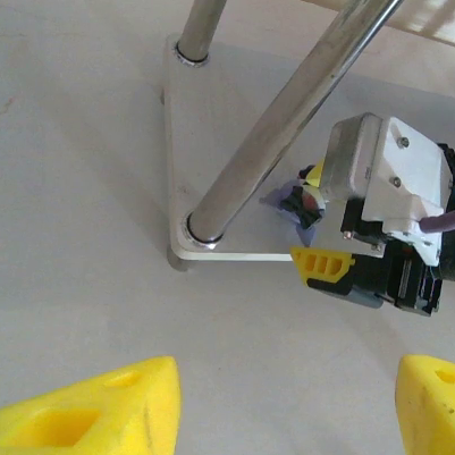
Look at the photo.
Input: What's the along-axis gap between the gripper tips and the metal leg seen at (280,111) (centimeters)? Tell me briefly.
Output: 12.9cm from the fingertips.
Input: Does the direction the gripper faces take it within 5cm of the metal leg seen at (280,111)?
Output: Yep.
